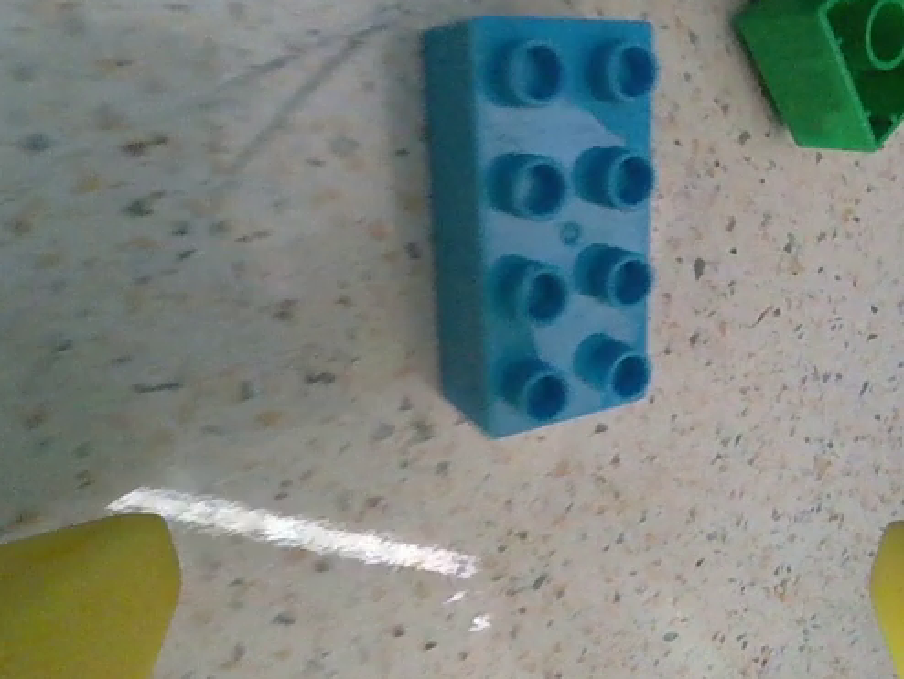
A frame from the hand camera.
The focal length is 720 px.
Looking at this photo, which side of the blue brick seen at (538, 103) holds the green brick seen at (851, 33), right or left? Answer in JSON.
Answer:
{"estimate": "right"}
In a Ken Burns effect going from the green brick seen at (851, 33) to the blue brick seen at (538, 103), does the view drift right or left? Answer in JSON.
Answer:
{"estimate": "left"}
